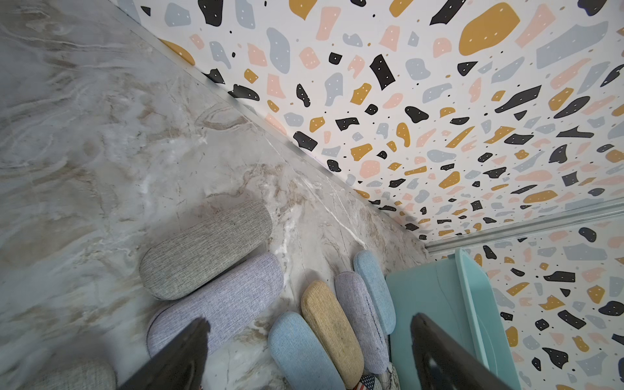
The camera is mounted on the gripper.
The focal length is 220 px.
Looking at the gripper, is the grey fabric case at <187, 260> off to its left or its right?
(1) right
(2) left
(2)
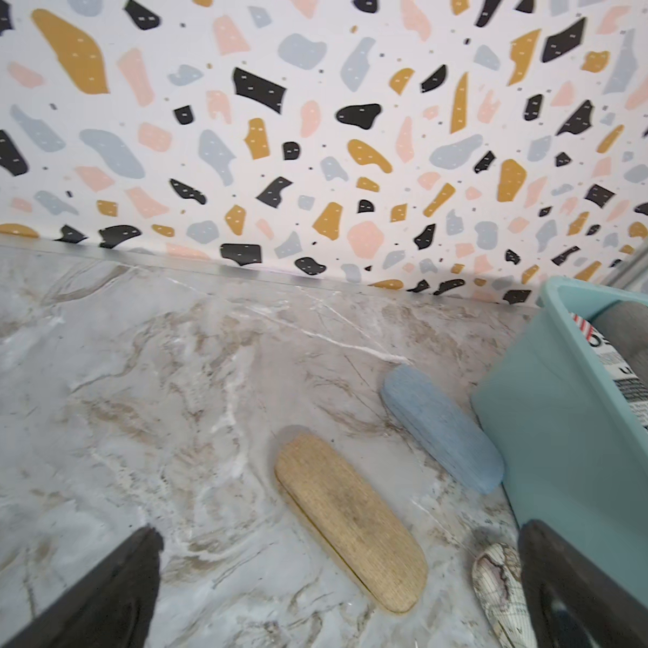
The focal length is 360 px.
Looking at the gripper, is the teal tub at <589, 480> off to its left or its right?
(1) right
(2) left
(1)
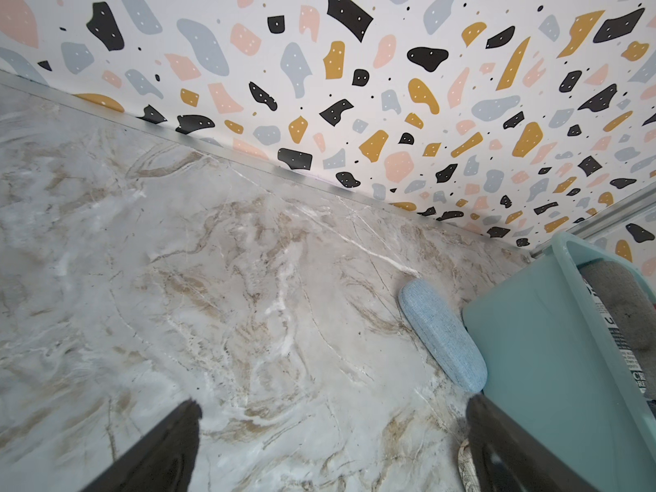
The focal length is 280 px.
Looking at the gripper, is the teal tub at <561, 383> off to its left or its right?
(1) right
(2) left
(1)
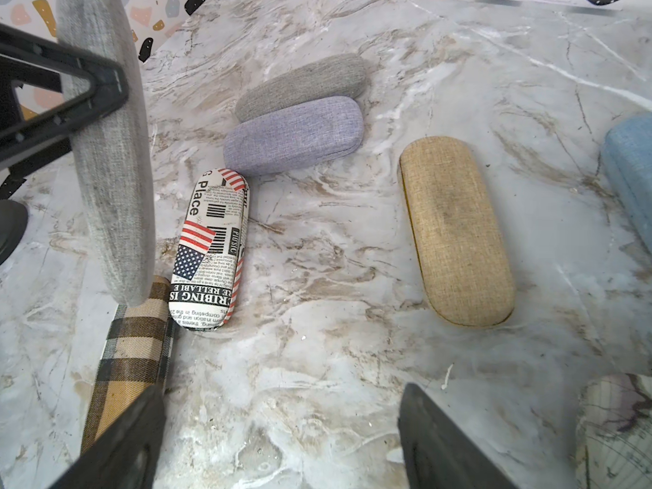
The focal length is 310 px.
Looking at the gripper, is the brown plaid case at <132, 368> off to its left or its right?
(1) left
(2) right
(1)
